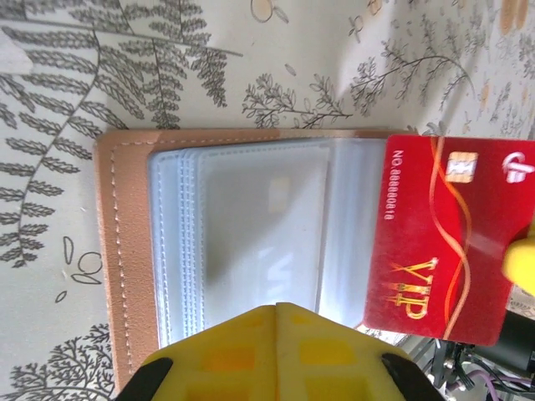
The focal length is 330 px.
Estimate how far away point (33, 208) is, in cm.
7.1
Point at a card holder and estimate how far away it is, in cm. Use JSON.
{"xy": [264, 223], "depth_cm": 10.4}
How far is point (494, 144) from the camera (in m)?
0.114
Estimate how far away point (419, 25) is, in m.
0.165
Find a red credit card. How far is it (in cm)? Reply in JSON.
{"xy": [457, 198], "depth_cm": 12.1}
